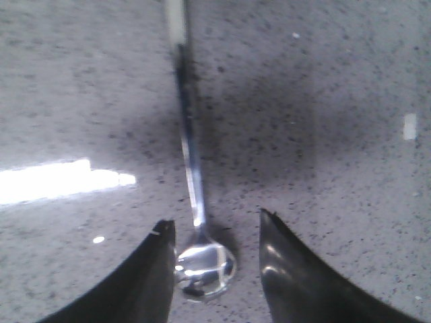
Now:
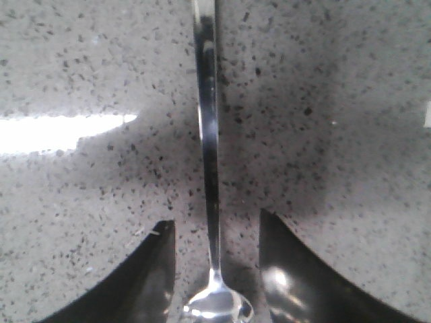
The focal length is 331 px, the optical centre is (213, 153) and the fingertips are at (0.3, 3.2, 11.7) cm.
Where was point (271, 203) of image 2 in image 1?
[241, 172]
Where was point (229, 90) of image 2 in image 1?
[200, 84]
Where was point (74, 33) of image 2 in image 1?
[83, 52]
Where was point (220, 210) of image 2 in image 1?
[200, 180]
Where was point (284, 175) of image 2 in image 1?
[248, 148]
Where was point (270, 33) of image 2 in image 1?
[227, 41]
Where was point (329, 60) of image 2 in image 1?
[273, 57]
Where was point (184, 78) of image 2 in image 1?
[166, 78]
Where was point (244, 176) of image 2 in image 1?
[217, 151]
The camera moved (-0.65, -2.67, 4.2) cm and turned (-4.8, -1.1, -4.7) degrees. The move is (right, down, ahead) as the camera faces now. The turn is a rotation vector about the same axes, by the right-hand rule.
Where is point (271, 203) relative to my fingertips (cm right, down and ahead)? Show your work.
In image 1: (241, 172)
Lens distortion: small
With the camera's turn undone = (241, 172) rotated by (4.8, 1.1, 4.7) degrees = (247, 147)
Shift in y = 147 − 203 = -56 px
Pixels from centre = 147 − 153 = -6 px
Depth = (focal length × move down − pixels from centre × move ahead) ÷ shift = (331 × (-2.67) − (-6) × 4.2) ÷ (-56) = (-883.77 − (-25.2)) ÷ (-56) = -858.57 ÷ (-56) = 15.3 cm
Right of the camera = (x − centre x) × depth ÷ focal length = (271 − 213) × 15.3 ÷ 331 = 2.7 cm
Down from the camera = (y − centre y) × depth ÷ focal length = (203 − 153) × 15.3 ÷ 331 = 2.3 cm
From the fingertips = (right, down, depth) − fingertips = (2.7, 2.3, 15.3) − (0.3, 3.2, 11.7) = (2.4, -0.9, 3.6) cm
Would closing now pinch that exact spot? no
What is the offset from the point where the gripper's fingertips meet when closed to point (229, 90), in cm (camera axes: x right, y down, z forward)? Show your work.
In image 1: (200, 84)
Lens distortion: small
With the camera's turn undone = (200, 84) rotated by (4.8, 1.1, 4.7) degrees = (213, 54)
Shift in y = 54 − 90 = -36 px
Pixels from centre = 54 − 153 = -99 px
Depth = (focal length × move down − pixels from centre × move ahead) ÷ shift = (331 × (-2.67) − (-99) × 4.2) ÷ (-36) = (-883.77 − (-415.8)) ÷ (-36) = -467.97 ÷ (-36) = 13.0 cm
Right of the camera = (x − centre x) × depth ÷ focal length = (229 − 213) × 13.0 ÷ 331 = 0.6 cm
Down from the camera = (y − centre y) × depth ÷ focal length = (90 − 153) × 13.0 ÷ 331 = -2.5 cm
From the fingertips = (right, down, depth) − fingertips = (0.6, -2.5, 13.0) − (0.3, 3.2, 11.7) = (0.3, -5.7, 1.3) cm
Would closing now pinch that exact spot? no
